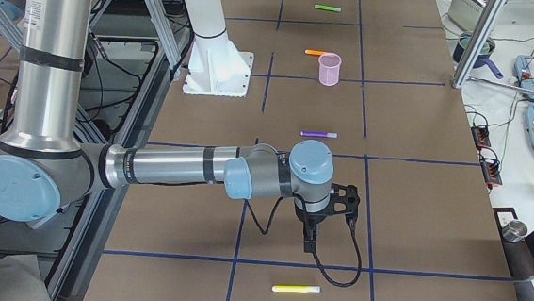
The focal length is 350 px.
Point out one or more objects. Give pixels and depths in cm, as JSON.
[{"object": "orange highlighter pen", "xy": [307, 51], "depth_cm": 157.2}, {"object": "yellow highlighter pen", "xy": [303, 289], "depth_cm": 97.3}, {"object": "green highlighter pen", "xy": [321, 7], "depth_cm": 177.7}, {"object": "pink translucent pen holder", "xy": [329, 67], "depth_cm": 139.5}, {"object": "blue saucepan with lid", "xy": [482, 58], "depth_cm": 160.4}, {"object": "small steel cup", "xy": [514, 231], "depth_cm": 109.0}]
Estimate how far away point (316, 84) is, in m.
1.45
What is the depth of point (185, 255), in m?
1.03
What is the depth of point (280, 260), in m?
1.02
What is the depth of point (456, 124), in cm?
132.5
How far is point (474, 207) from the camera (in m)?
1.13
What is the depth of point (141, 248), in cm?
104.6
